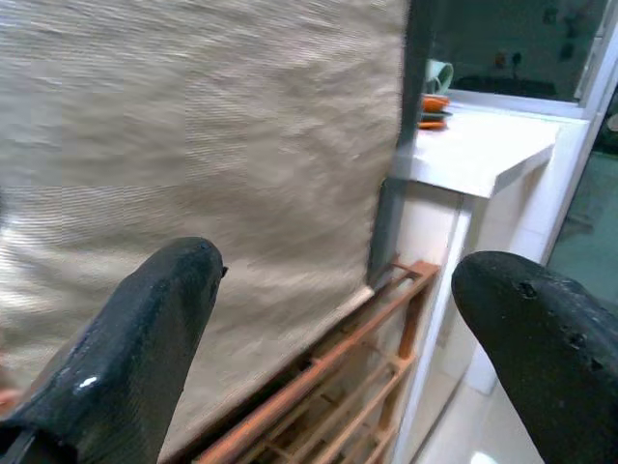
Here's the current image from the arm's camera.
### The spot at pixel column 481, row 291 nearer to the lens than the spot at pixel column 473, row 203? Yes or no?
Yes.

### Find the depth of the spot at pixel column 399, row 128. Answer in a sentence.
Measured from the camera, the spot at pixel column 399, row 128 is 15.0 in away.

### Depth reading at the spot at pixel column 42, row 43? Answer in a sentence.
Along the camera's viewing axis, the spot at pixel column 42, row 43 is 6.0 in out.

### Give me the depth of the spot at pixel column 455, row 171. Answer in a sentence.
In this image, the depth of the spot at pixel column 455, row 171 is roughly 21.1 in.

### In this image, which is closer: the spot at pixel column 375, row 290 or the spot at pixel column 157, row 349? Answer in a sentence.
Between the spot at pixel column 157, row 349 and the spot at pixel column 375, row 290, the nearer to the camera turns out to be the spot at pixel column 157, row 349.

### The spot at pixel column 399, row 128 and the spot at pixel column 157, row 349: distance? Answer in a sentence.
A straight line from the spot at pixel column 399, row 128 to the spot at pixel column 157, row 349 would be 14.0 in long.

